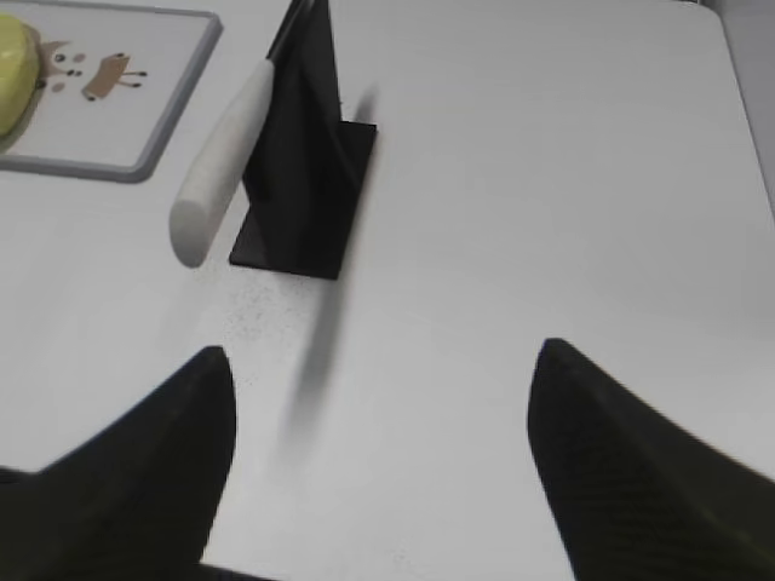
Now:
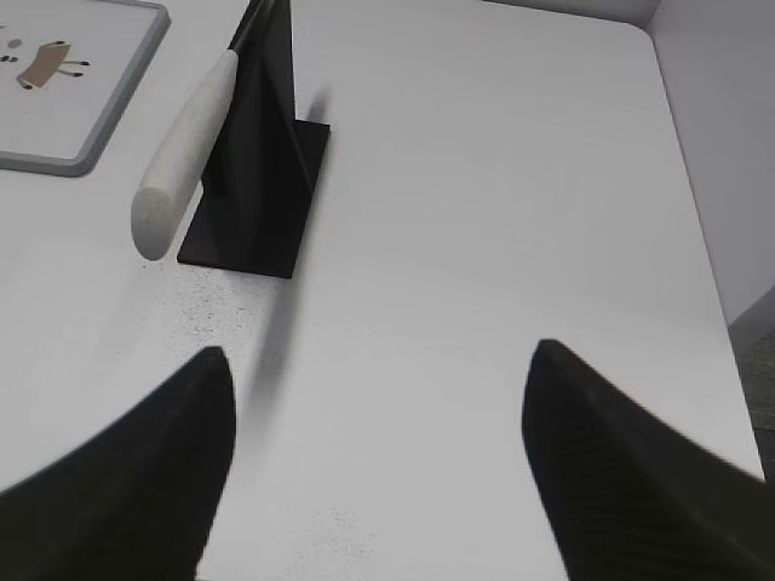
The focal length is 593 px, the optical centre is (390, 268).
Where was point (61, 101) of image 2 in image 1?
[121, 111]
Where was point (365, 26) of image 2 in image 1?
[412, 20]
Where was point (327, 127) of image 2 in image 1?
[373, 127]
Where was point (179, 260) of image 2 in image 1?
[231, 262]
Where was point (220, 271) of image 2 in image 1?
[269, 273]
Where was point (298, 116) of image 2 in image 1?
[345, 117]
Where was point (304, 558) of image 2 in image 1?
[346, 558]
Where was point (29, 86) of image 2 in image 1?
[93, 98]
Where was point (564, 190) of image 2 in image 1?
[620, 182]
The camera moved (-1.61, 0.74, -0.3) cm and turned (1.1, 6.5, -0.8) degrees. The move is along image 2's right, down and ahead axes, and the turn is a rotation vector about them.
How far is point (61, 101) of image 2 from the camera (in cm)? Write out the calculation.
Match in image 1: (121, 111)
Lens distortion: small
Corrected for the turn = (121, 111) rotated by (-1.1, -6.5, 0.8) degrees = (39, 110)
Parallax in x = 39 - 61 = -22 px
Pixels from centre = 39 - 390 = -351 px
Depth = (focal length * move right - pixels from centre * move ahead) / parallax = (593 * (-1.61) - (-351) * (-0.3)) / (-22) = (-954.73 - 105.3) / (-22) = -1060.03 / (-22) = 48.2 cm
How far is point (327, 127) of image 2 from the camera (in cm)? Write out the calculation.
Match in image 1: (373, 127)
Lens distortion: small
Corrected for the turn = (373, 127) rotated by (-1.1, -6.5, 0.8) degrees = (307, 137)
Parallax in x = 307 - 327 = -20 px
Pixels from centre = 307 - 390 = -83 px
Depth = (focal length * move right - pixels from centre * move ahead) / parallax = (593 * (-1.61) - (-83) * (-0.3)) / (-20) = (-954.73 - 24.9) / (-20) = -979.63 / (-20) = 49.0 cm
